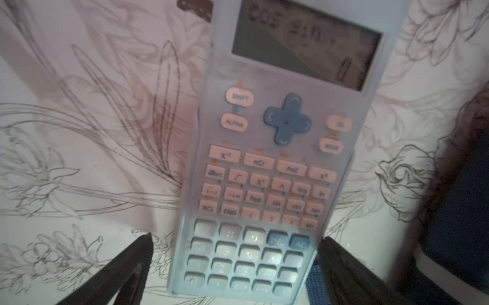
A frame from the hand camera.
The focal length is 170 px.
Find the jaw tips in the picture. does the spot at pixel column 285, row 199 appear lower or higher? higher
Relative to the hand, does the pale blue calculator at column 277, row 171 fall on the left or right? right
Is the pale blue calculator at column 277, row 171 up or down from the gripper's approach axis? up
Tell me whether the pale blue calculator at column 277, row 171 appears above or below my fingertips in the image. above
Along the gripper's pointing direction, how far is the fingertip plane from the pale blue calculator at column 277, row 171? roughly 0.5 centimeters
